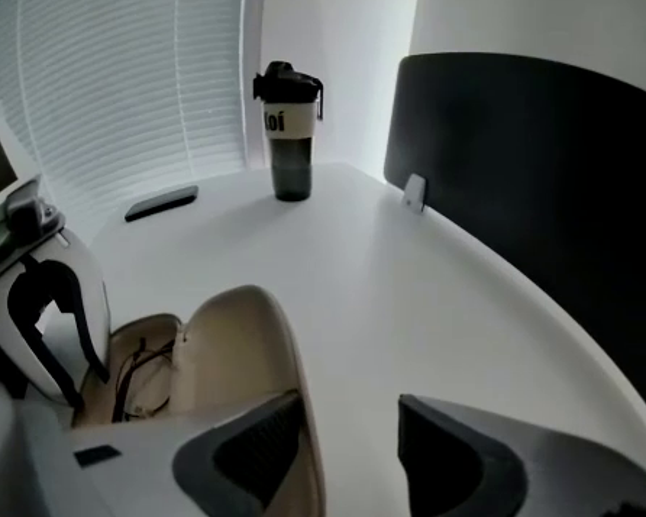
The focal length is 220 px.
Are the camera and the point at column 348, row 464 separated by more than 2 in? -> yes
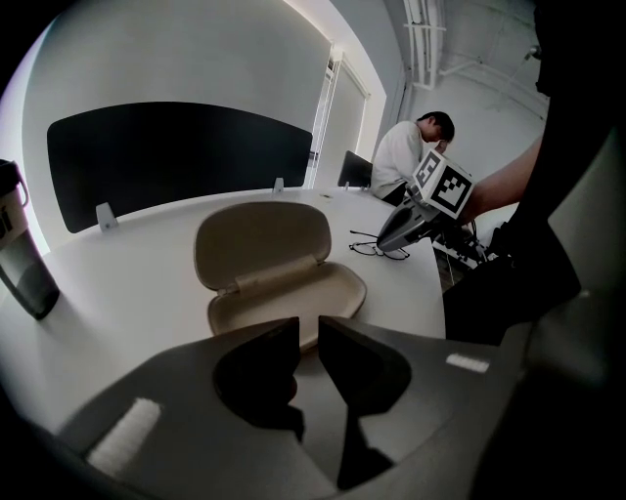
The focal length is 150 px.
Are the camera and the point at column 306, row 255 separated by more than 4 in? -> yes
